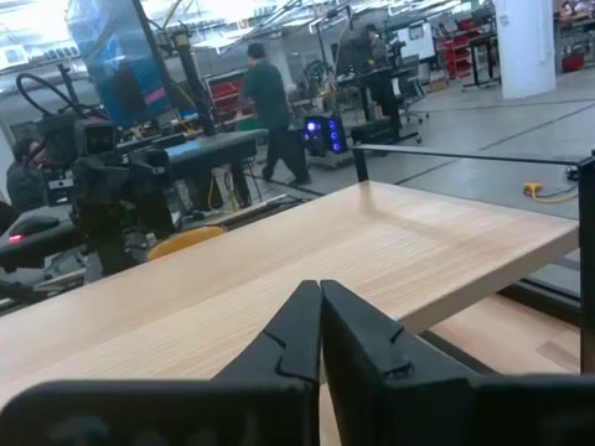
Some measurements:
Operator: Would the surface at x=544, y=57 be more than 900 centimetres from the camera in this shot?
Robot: no
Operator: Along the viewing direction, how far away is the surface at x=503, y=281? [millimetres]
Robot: ~252 millimetres
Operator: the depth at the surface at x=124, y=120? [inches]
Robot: ~49.0 inches
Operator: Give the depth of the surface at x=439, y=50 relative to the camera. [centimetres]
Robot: ~459.1 centimetres
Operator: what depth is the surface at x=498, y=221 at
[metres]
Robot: ~0.310 metres
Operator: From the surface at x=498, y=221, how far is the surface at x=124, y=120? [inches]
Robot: ~47.6 inches
